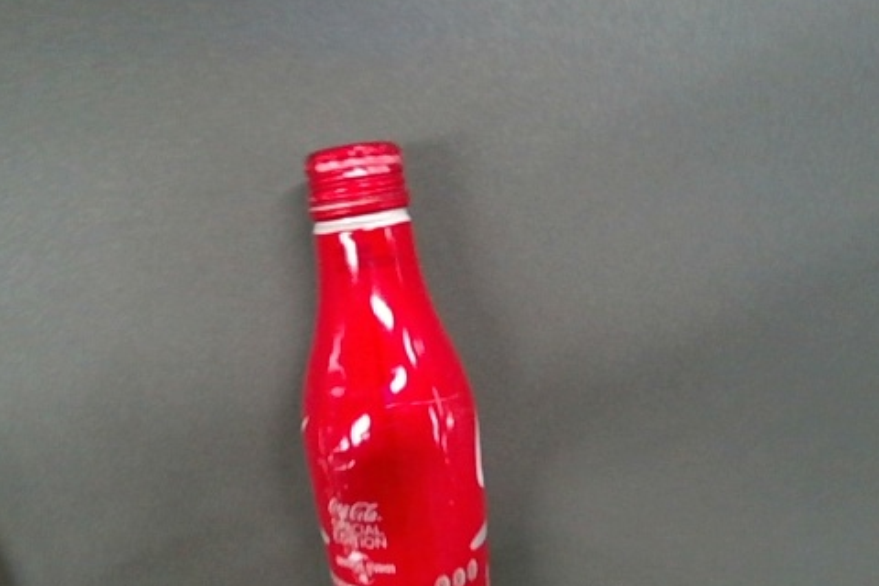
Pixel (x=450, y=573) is 44 mm above the work surface.
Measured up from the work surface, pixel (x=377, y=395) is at 43 mm.
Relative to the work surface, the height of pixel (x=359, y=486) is 44 mm.
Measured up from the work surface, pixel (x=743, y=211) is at 0 mm.
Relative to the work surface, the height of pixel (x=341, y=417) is 41 mm.
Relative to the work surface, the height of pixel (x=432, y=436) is 44 mm.
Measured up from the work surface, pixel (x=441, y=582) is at 45 mm.
